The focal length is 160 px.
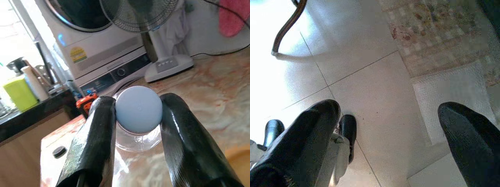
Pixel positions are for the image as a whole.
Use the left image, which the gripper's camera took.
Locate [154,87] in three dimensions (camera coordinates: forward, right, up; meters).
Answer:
(0.662, 0.113, 0.022)

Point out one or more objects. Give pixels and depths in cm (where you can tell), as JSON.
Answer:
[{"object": "small clear bottle", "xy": [137, 117]}, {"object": "lime-green container", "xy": [18, 91], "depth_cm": 96.4}]

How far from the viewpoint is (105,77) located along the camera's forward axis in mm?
997

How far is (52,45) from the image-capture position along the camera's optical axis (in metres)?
1.04

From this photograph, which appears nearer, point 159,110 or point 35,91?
point 159,110

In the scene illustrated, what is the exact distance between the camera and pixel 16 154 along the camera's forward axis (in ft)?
2.97

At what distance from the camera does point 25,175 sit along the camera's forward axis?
94.0 cm

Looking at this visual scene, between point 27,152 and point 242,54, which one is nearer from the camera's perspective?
point 242,54

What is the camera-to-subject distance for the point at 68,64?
91.7cm

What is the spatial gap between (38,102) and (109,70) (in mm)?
494

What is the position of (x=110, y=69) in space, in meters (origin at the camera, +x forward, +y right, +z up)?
(1.013, -0.109, 0.152)

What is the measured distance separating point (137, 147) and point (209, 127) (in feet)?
0.82

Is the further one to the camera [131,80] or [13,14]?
[13,14]

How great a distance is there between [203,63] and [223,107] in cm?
39.5

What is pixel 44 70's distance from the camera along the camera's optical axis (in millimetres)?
1026

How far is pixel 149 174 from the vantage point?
0.27m

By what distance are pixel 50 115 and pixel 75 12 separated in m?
0.63

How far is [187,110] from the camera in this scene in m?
0.08
